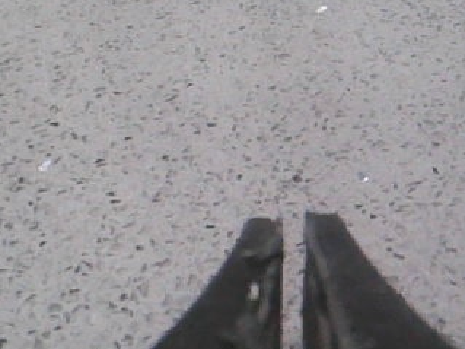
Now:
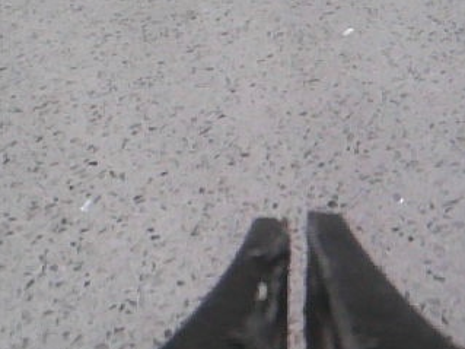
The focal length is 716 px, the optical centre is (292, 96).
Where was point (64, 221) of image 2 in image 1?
[22, 180]
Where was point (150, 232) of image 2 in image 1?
[111, 196]
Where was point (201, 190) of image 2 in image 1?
[165, 157]
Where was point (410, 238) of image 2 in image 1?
[372, 216]
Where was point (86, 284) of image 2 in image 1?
[42, 243]
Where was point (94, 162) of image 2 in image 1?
[55, 123]
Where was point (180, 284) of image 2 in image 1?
[138, 248]
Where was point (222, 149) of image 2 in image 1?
[188, 118]
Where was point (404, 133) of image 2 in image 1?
[372, 113]
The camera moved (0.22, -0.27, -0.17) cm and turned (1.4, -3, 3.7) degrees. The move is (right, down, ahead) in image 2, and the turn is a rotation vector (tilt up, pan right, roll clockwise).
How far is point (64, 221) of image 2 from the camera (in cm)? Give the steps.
Match in image 1: (22, 180)
Lens distortion: small
With the camera's turn undone = (22, 180) rotated by (-1.4, 3, -3.7) degrees = (70, 212)
Shift in y = 212 - 221 = -9 px, too small to triangulate
Estimated depth ≈ 19.8 cm
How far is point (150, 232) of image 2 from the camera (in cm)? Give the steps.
Match in image 1: (111, 196)
Lens distortion: small
With the camera's turn undone = (111, 196) rotated by (-1.4, 3, -3.7) degrees = (157, 223)
Shift in y = 223 - 232 = -9 px, too small to triangulate
Estimated depth ≈ 19.2 cm
